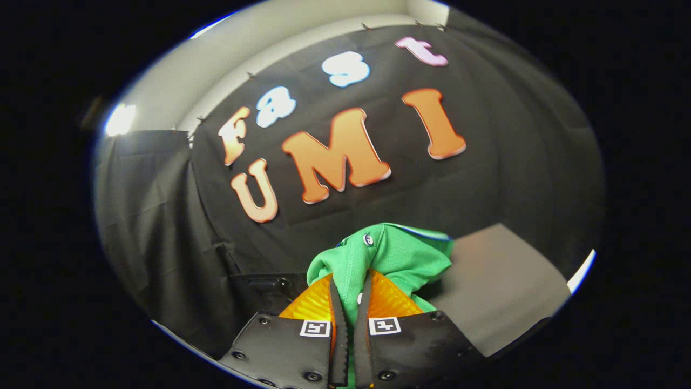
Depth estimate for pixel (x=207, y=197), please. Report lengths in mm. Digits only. 913
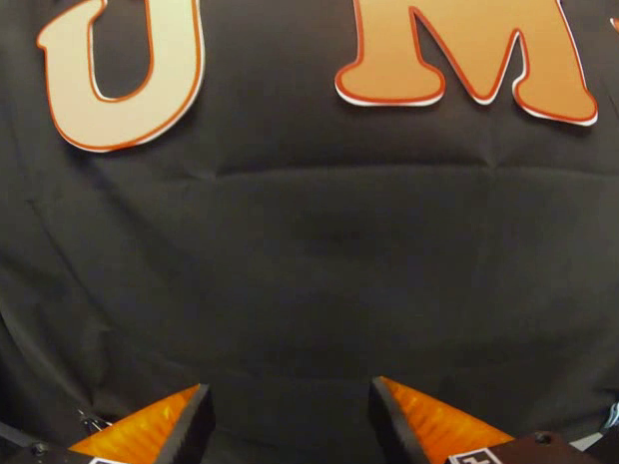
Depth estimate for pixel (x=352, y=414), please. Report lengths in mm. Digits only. 477
